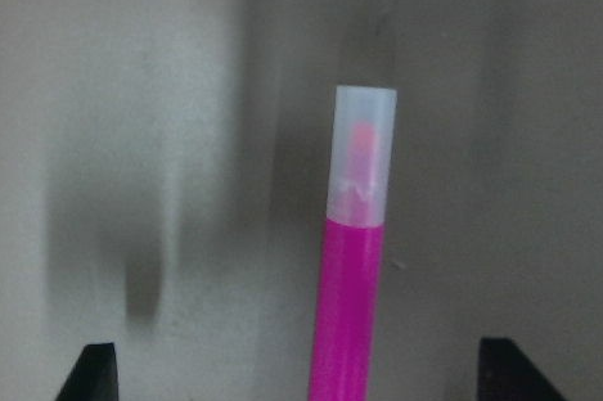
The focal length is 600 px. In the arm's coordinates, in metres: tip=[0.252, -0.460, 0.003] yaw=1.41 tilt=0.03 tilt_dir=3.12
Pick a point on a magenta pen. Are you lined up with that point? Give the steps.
Magenta pen: pixel (347, 319)
Spot straight below the gripper: (291, 339)
Gap right in the picture: about 0.015 m
Gap up in the picture: about 0.009 m
Picture right, in the arm's axes = (cos(yaw), sin(yaw)) = (cos(1.41), sin(1.41)) = (0.160, 0.987)
Picture up, in the arm's axes = (-sin(yaw), cos(yaw)) = (-0.987, 0.160)
Move = gap right * picture right + gap up * picture up = 0.015 * (0.160, 0.987) + 0.009 * (-0.987, 0.160) = (-0.006, 0.016) m
New position = tip + move = (0.252, -0.460) + (-0.006, 0.016) = (0.246, -0.444) m
Length of the move = sqrt((-0.006)^2 + 0.016^2) = 0.017 m
Lined up (within 0.02 m)? 0.017 < 0.02, so yes
